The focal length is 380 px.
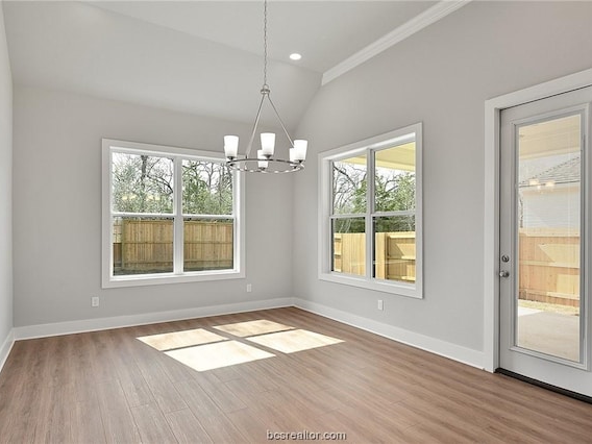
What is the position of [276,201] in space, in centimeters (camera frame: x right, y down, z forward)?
(-31, -33, 616)

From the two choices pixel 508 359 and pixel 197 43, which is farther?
pixel 197 43

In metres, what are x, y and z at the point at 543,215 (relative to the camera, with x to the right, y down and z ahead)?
(2.01, -0.06, 3.03)

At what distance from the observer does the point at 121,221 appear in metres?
5.09

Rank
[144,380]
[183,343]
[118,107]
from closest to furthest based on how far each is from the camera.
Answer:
[144,380] < [183,343] < [118,107]

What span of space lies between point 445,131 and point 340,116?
180 cm

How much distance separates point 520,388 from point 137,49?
5074 millimetres

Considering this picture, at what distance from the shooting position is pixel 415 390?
295cm

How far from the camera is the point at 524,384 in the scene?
303 cm

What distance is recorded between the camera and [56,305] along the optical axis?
180 inches

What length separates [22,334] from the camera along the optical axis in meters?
4.38

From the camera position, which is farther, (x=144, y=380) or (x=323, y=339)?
(x=323, y=339)

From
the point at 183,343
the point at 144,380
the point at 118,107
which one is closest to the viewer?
the point at 144,380

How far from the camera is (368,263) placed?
190 inches

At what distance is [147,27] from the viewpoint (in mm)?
4199

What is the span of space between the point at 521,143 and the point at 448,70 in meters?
1.07

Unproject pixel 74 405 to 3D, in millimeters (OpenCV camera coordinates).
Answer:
(-1574, 1309, 2749)

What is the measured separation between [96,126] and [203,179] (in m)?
1.53

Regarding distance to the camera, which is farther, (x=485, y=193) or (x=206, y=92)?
(x=206, y=92)

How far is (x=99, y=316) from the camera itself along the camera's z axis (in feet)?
15.8

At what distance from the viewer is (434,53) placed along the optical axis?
152 inches

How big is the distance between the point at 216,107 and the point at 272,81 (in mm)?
891

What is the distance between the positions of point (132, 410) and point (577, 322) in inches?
130
